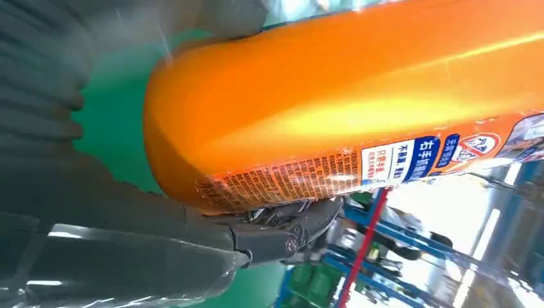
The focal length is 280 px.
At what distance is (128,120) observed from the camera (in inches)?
10.33

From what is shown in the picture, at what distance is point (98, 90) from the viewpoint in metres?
0.23

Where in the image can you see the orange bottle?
(347, 103)

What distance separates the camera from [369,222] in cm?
233.0
